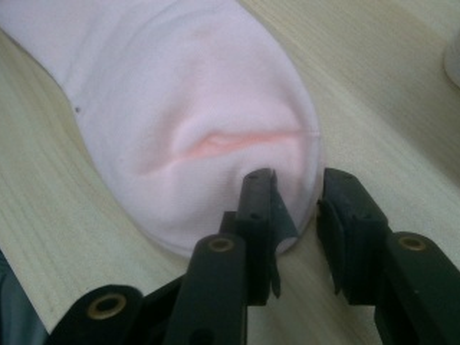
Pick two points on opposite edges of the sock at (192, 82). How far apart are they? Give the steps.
Real size ≈ 9.0 cm
Opposite edges: (89, 152), (267, 32)
Size in pixels = √((267 − 89)² + (152 − 32)²) = 215 px
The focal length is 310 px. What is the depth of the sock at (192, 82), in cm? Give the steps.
Depth = focal length × real size / size in pixels = 310 × 9.0 / 215 = 13.0 cm
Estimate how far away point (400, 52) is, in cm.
12.4
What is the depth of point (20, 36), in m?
0.154
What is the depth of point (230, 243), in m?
0.066
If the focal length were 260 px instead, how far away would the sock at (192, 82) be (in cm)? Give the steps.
Depth = focal length × real size / size in pixels = 260 × 9.0 / 215 = 10.9 cm
